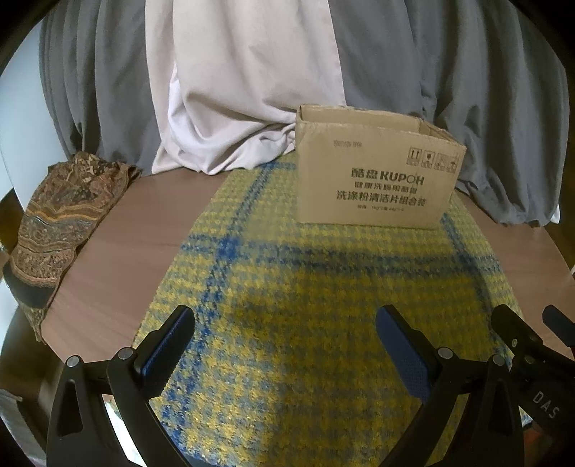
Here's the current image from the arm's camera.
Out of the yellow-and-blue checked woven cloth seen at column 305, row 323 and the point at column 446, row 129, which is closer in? the yellow-and-blue checked woven cloth seen at column 305, row 323
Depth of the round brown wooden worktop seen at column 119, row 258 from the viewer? about 30.2 centimeters
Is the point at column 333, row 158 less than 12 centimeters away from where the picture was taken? no
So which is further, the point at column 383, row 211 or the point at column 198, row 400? the point at column 383, row 211
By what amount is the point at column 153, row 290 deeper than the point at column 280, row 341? about 5.1 centimeters
